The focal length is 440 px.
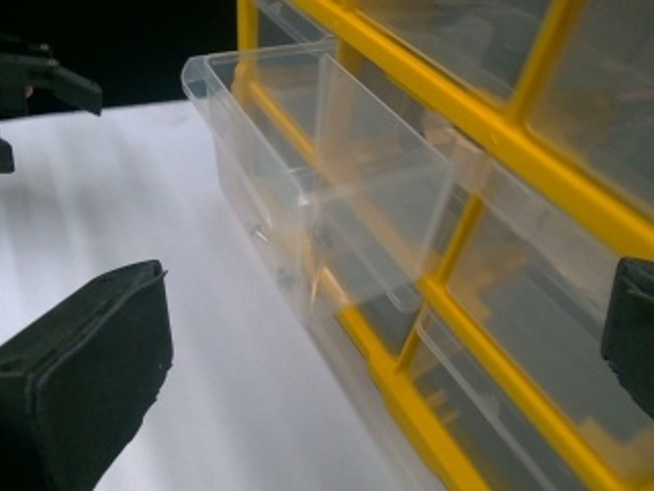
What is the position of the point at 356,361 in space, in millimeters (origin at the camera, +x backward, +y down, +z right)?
(-330, 86, 22)

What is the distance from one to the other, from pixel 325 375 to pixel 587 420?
18.1 cm

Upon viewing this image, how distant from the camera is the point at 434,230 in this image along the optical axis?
0.208 meters

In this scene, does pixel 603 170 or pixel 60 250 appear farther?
pixel 60 250

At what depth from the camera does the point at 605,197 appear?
0.476ft

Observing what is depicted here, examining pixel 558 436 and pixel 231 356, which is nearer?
pixel 558 436

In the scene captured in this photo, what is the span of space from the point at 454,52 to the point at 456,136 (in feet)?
0.118

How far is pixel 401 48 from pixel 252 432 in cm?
24.3

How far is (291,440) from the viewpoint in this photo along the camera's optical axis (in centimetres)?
28.6

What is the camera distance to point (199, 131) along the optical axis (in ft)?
1.693

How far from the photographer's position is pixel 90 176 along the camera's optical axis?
44.1cm

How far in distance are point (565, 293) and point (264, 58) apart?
7.34 inches

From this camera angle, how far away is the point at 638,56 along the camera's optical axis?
0.433 feet

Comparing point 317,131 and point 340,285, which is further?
point 317,131

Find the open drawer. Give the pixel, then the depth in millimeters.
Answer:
(321, 174), 292 millimeters

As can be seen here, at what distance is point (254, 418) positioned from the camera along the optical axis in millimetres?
293

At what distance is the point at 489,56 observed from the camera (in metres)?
0.176

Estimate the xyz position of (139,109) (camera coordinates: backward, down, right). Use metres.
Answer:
(-0.533, -0.161, -0.221)
